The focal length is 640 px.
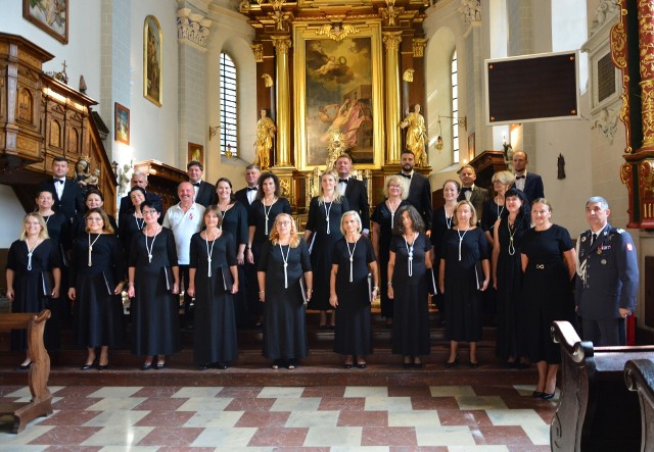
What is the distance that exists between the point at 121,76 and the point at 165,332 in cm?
727

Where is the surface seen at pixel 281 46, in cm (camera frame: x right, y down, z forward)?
(-121, -478, 1712)

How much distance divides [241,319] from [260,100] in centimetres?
1122

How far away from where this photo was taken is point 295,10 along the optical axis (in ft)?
56.0

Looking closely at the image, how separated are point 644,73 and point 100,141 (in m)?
8.19

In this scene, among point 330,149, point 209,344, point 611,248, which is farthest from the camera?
point 330,149

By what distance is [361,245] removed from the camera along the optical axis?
6.05 metres

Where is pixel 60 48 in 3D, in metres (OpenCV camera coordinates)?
(-4.16, -2.78, 10.08)

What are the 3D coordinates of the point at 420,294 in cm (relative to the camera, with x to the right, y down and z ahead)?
(86, 63, 592)

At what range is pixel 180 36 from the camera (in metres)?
15.8

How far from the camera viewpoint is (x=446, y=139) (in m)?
16.8

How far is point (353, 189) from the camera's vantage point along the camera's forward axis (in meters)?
6.87

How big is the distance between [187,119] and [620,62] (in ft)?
38.7

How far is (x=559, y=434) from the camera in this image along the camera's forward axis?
10.5 ft

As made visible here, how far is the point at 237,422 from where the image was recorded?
478 cm

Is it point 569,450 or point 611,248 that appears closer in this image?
point 569,450

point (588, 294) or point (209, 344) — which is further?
point (209, 344)

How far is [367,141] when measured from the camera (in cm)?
1689

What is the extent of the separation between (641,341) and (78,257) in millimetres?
5326

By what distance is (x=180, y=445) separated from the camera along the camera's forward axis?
14.0 feet

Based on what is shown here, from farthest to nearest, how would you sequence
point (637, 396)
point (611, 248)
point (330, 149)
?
point (330, 149) → point (611, 248) → point (637, 396)

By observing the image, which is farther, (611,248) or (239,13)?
(239,13)

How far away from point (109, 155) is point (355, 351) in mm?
7170
